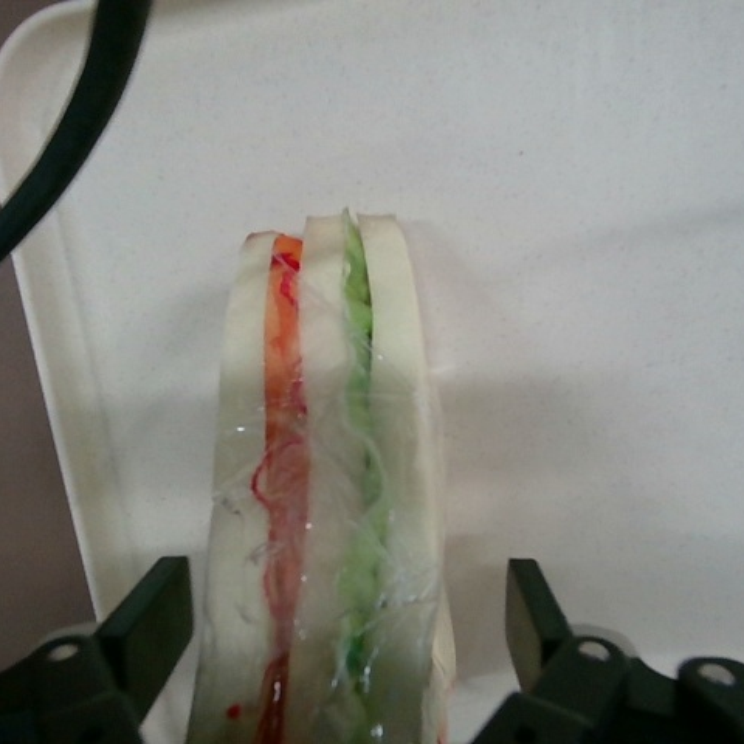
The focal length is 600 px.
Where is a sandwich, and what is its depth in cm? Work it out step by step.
Position in the image: (324, 513)
Edges: (214, 472), (440, 493)
Size in pixels = √((440 − 214)² + (493 − 472)²) = 227 px
True size ≈ 5.0 cm
Depth = focal length × true size / size in pixels = 600 × 5.0 / 227 = 13.2 cm
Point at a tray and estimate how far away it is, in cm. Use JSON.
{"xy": [642, 310], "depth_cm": 17.2}
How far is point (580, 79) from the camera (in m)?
0.16
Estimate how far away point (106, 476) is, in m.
0.20
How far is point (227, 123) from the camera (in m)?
0.18
